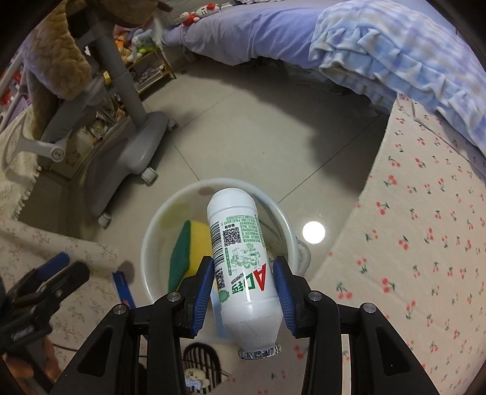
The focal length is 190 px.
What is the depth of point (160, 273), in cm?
22.3
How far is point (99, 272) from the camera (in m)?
0.43
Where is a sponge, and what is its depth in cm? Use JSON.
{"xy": [193, 244], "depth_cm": 17.0}
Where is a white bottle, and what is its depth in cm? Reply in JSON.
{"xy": [248, 298], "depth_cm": 9.6}
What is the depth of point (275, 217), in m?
0.19
